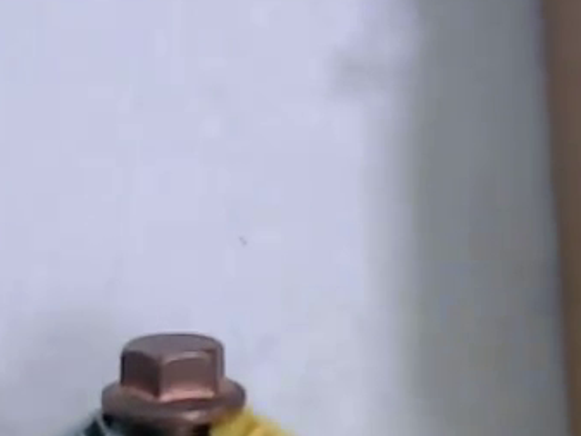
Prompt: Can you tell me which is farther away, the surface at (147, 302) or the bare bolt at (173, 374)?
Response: the surface at (147, 302)

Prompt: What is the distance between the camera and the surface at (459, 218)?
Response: 8.0 inches

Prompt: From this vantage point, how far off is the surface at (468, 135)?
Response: 8.5 inches

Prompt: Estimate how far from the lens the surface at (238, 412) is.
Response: 4.8 inches

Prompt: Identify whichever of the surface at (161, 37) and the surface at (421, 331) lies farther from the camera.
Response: the surface at (161, 37)

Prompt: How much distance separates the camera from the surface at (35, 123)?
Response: 7.9 inches

